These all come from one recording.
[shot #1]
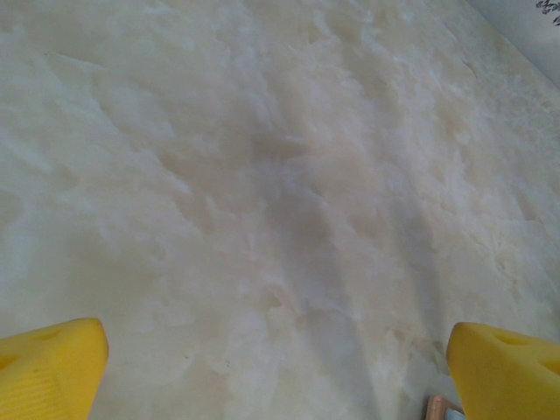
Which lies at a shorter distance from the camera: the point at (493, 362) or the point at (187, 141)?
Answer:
point at (493, 362)
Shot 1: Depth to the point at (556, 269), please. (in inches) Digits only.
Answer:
13.4
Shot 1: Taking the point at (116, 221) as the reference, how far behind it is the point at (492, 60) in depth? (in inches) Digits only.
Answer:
9.5
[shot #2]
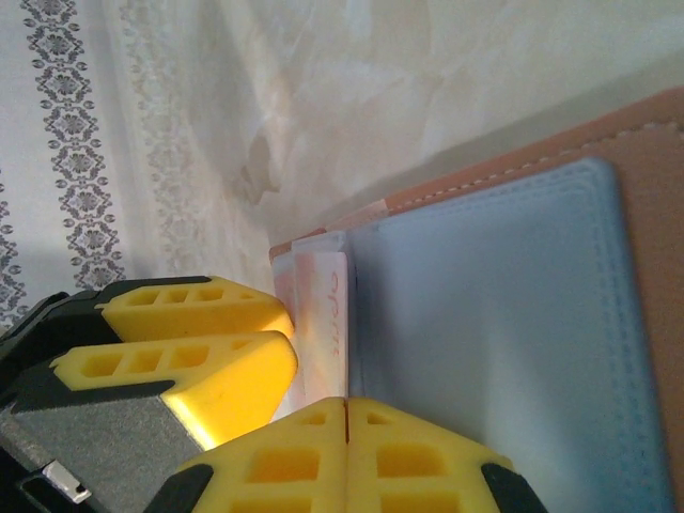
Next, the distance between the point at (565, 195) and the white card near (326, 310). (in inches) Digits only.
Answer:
2.7
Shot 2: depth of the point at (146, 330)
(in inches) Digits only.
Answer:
5.7
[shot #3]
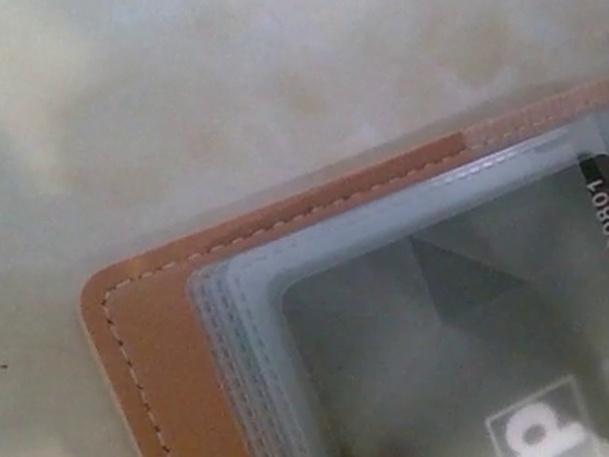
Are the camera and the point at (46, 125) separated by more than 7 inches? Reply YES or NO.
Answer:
NO
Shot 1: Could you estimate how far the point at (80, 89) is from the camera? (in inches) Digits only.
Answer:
7.0
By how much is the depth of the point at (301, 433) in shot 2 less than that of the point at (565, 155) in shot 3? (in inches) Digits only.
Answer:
1.3
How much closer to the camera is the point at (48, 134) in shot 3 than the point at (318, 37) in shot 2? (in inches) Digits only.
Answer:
1.3
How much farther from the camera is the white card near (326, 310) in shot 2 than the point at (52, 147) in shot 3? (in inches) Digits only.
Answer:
0.8
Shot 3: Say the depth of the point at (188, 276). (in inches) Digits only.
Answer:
3.7
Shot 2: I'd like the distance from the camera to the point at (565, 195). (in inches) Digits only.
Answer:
2.4
